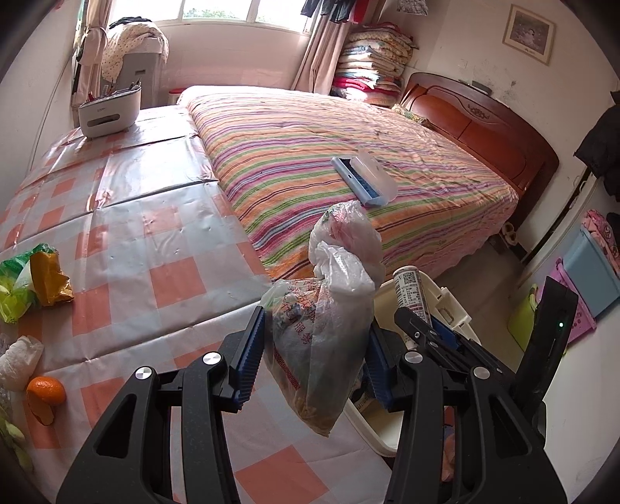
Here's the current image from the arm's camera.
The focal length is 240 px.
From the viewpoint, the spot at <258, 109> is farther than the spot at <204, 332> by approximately 0.54 meters.
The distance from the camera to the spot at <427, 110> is 1.81 meters.
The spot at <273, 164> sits 0.44 meters from the camera.
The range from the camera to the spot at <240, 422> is 0.15 meters.
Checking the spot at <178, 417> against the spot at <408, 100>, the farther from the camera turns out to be the spot at <408, 100>.
